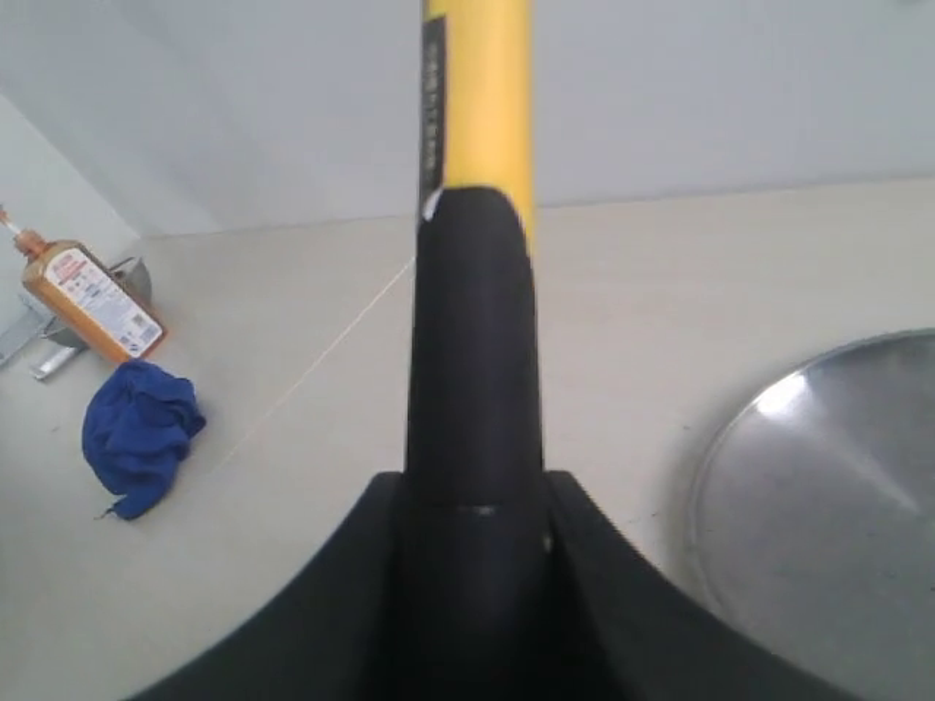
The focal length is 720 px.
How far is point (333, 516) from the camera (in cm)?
55.7
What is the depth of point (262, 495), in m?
0.633
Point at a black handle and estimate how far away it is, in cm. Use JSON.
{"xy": [476, 364], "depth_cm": 9.5}
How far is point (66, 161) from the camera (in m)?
1.734
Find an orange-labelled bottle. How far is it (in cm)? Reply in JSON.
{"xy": [89, 298], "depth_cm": 107.7}
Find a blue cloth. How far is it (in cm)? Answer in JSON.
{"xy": [139, 424], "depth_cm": 77.1}
